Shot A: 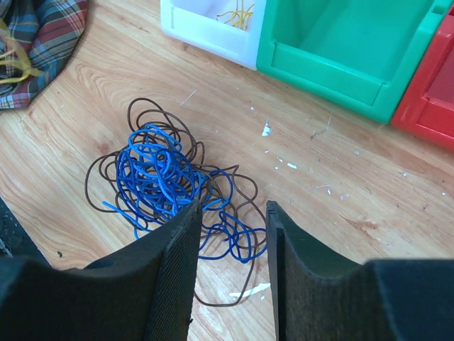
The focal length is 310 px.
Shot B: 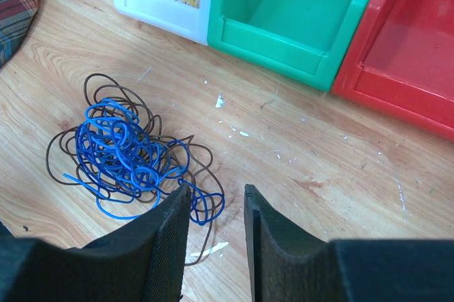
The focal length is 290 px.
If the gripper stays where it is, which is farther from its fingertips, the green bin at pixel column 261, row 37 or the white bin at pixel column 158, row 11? The white bin
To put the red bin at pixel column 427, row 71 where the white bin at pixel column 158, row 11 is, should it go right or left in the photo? Left
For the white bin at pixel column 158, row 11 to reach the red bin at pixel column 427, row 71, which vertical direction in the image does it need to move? Down
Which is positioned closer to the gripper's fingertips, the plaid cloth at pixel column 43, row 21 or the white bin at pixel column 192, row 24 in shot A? The white bin
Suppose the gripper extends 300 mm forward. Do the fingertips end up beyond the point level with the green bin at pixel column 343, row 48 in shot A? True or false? True
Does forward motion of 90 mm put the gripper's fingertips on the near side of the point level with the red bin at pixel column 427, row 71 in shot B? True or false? True
